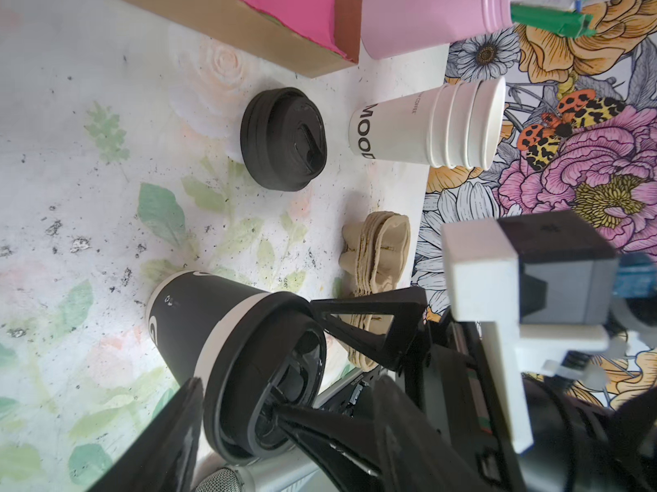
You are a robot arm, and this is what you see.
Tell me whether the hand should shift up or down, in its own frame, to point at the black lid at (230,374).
down

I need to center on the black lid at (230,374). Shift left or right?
left

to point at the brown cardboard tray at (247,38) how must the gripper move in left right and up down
left 3.4 centimeters, up 12.1 centimeters

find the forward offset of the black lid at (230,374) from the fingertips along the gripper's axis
2.9 centimeters

